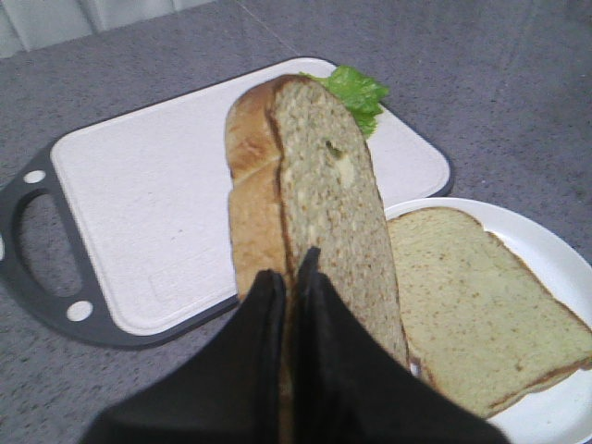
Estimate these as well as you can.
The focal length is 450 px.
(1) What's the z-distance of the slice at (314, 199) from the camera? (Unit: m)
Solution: I'd estimate 0.144 m.
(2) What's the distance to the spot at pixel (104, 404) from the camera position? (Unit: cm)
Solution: About 27.6 cm.
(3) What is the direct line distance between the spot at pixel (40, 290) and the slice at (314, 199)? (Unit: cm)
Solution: Straight line: 25.7 cm.
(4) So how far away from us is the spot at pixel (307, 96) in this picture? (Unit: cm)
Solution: Depth: 15.7 cm.
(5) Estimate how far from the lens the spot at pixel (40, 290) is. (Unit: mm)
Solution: 314 mm, roughly.
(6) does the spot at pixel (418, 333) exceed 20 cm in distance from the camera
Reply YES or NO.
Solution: YES
